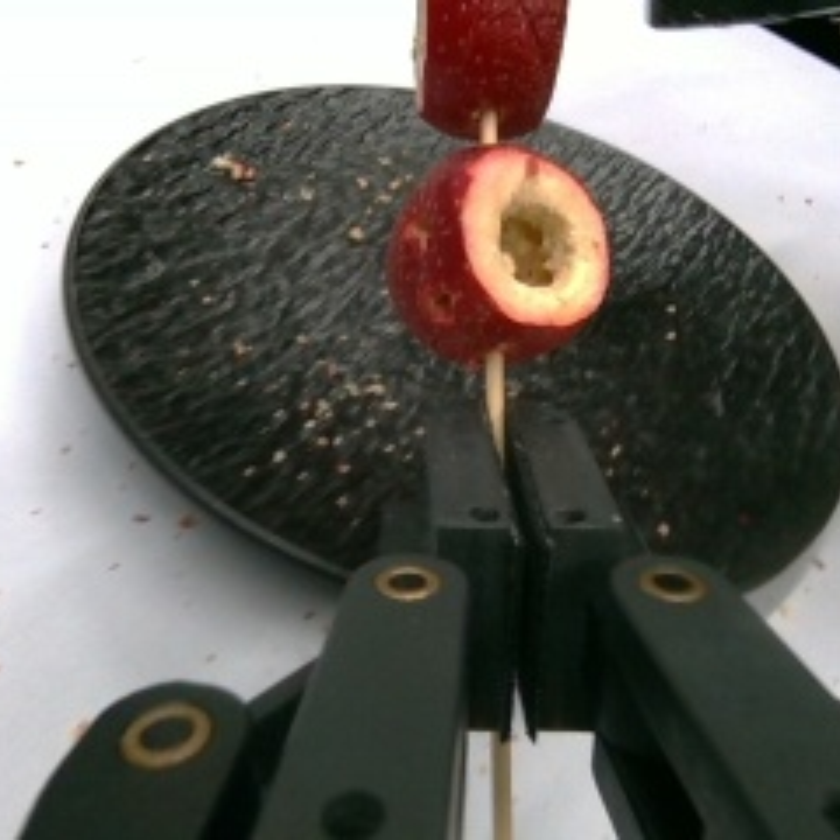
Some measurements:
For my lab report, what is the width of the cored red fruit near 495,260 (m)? roughly 0.027 m
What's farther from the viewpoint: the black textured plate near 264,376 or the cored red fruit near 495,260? the black textured plate
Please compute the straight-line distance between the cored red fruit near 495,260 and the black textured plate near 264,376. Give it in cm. roughly 10.0 cm
